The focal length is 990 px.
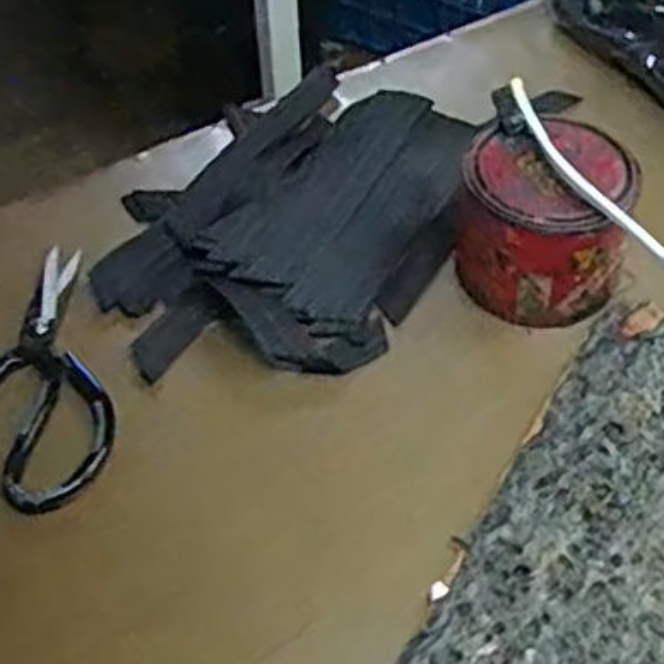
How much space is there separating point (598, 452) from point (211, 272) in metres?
0.26

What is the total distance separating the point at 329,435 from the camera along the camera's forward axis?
22.62 inches

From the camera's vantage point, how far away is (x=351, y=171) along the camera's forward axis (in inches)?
26.64

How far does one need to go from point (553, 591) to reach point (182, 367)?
25.4 cm

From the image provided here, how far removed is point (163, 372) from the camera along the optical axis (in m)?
0.60

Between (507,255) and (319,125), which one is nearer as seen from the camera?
(507,255)

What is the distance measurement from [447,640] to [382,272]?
242mm

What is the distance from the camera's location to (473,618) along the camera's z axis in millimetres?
477

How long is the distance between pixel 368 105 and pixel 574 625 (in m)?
0.42

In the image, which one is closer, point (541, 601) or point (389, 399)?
point (541, 601)

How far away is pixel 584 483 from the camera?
0.52m

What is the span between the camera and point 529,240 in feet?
1.86

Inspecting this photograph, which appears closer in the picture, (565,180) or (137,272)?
(565,180)

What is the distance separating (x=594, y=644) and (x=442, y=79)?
49.2cm

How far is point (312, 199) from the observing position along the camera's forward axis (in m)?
0.66

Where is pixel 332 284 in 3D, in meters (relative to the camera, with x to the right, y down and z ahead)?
(0.001, -0.030, 0.625)

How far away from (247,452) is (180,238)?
0.525 ft

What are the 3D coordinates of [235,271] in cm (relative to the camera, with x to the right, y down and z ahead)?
(-6.0, -3.9, 62.7)

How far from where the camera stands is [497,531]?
0.51 m

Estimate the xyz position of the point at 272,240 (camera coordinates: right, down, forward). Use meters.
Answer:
(-0.038, -0.059, 0.640)

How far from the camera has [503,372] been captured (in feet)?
1.91

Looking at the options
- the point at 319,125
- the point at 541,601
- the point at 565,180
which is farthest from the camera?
the point at 319,125

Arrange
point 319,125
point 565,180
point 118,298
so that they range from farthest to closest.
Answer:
point 319,125
point 118,298
point 565,180
